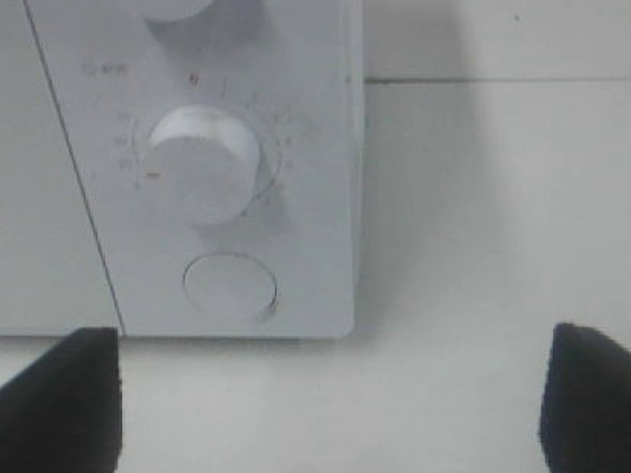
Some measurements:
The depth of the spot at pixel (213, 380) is 0.311 m.
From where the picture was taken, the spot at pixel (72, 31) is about 0.221 m away.
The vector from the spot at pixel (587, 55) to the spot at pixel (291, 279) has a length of 0.314 m.
